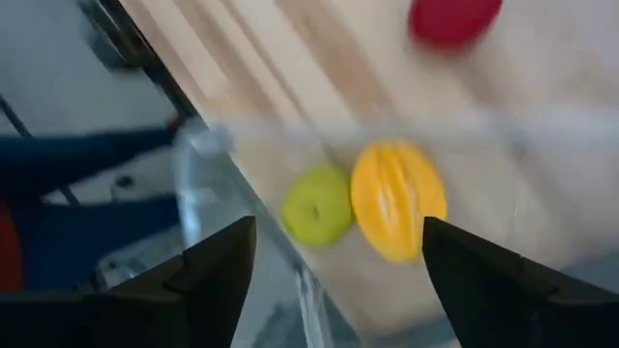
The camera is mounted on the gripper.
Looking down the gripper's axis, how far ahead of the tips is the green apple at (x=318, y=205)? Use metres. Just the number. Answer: 0.140
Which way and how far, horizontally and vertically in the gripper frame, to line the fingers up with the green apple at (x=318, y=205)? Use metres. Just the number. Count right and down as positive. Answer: (-0.004, 0.059)
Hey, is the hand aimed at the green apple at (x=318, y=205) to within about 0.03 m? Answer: No
